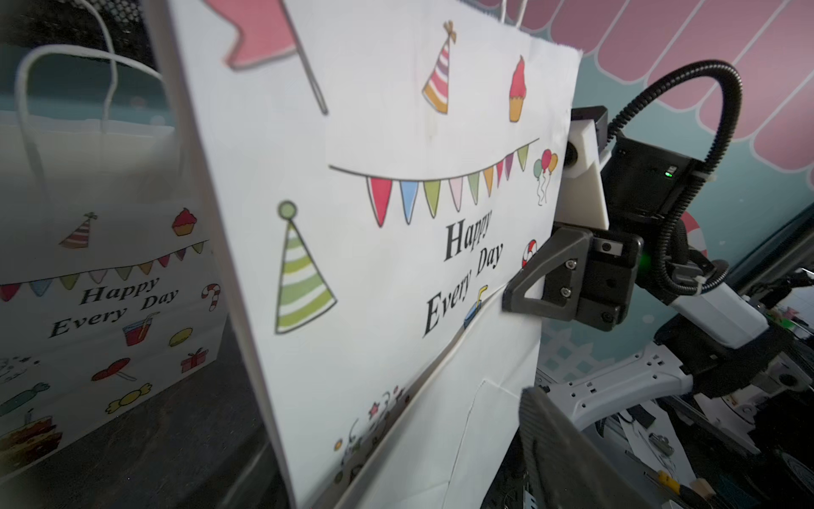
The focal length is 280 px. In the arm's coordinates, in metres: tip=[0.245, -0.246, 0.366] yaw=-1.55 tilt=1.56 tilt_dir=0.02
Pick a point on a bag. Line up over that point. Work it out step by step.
Bag: pixel (111, 306)
Going straight down, the gripper lands at: (391, 438)
Offset right in the image ~ -0.212 m
Offset up in the image ~ 0.136 m
Image right, in the arm's axes = (cos(yaw), sin(yaw)) = (cos(-1.55), sin(-1.55)) = (0.021, -1.000)
Image up, in the arm's axes = (-sin(yaw), cos(yaw)) = (1.000, 0.021)
Move = offset right * image right + offset up * image up = -0.212 * (0.021, -1.000) + 0.136 * (1.000, 0.021) = (0.132, 0.215) m
Target = tip + move = (0.245, -0.246) + (0.132, 0.215) = (0.377, -0.031) m
Length of the move = sqrt(0.132**2 + 0.215**2) = 0.252 m
Lined up before moving (within 0.02 m)? 0.252 >= 0.02, so no
